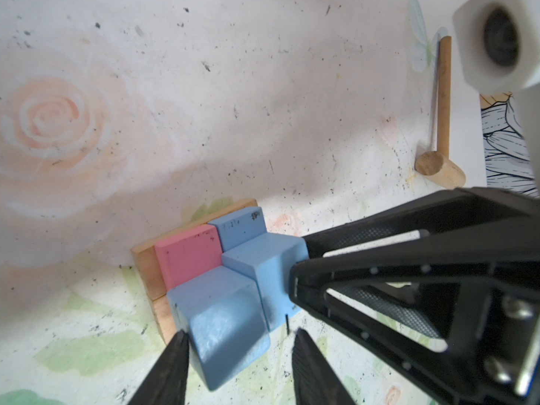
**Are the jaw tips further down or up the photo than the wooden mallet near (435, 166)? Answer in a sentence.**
In the photo, the jaw tips appear further down.

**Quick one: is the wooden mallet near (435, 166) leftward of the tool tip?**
No

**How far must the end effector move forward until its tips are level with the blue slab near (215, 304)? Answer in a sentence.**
The approach depth from the fingertips to the blue slab near (215, 304) is about 0.6 cm.

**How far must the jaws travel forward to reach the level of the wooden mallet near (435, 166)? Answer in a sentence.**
Ignoring sideways offset, the wooden mallet near (435, 166) is ahead of the fingertips along the approach axis by 19.7 cm.

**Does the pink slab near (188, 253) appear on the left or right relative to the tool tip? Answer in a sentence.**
For alignment with the pink slab near (188, 253), the direction of travel is left.

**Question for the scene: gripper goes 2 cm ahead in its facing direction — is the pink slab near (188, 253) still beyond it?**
Yes

